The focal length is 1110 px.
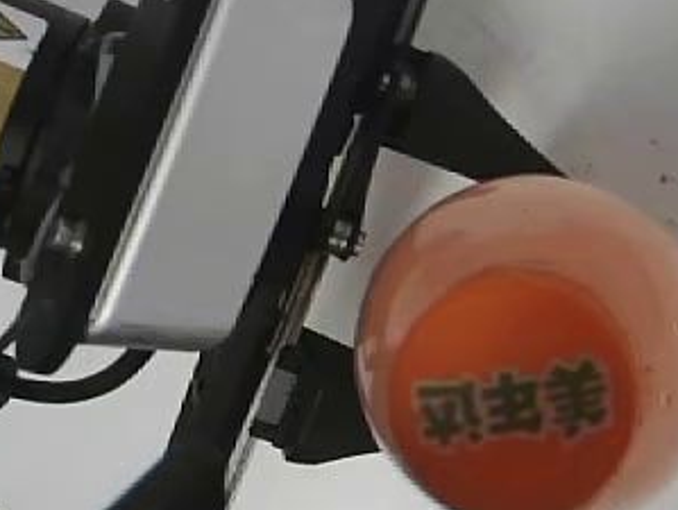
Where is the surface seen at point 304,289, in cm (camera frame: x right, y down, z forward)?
(-0.8, 0.8, 27.3)

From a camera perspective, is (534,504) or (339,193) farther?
(339,193)

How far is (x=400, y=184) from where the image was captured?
1.215 feet

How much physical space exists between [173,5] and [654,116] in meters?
0.212

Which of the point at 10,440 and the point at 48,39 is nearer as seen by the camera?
the point at 48,39

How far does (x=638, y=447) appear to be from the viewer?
0.418 feet

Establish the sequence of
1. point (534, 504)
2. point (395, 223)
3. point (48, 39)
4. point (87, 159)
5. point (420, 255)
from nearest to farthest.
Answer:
point (534, 504), point (420, 255), point (87, 159), point (48, 39), point (395, 223)

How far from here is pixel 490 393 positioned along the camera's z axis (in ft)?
0.409

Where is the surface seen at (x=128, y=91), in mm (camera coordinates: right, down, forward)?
(-34, -27, 190)

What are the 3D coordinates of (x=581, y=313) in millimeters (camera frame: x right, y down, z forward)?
(28, 7, 125)

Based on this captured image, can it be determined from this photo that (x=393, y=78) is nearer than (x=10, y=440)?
Yes

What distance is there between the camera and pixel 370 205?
1.226 ft

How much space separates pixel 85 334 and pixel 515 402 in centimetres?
8.8

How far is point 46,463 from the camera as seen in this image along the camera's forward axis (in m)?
0.393

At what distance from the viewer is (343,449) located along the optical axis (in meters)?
0.266

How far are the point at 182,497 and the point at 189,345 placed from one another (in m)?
0.089

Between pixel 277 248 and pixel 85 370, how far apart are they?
0.528 ft

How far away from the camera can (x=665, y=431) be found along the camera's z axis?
0.143 metres

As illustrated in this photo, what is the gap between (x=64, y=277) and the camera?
0.190 m

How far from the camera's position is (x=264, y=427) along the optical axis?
27.6cm

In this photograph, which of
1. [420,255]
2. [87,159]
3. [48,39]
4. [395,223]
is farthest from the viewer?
[395,223]

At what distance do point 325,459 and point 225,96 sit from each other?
11.1 cm
